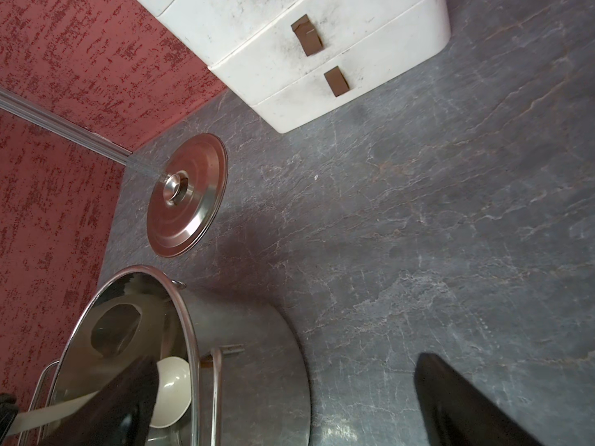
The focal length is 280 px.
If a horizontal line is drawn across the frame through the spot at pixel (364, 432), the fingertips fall above it.
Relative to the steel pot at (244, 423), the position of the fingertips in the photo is higher.
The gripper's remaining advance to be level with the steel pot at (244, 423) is 67 millimeters.
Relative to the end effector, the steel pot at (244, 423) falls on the left.
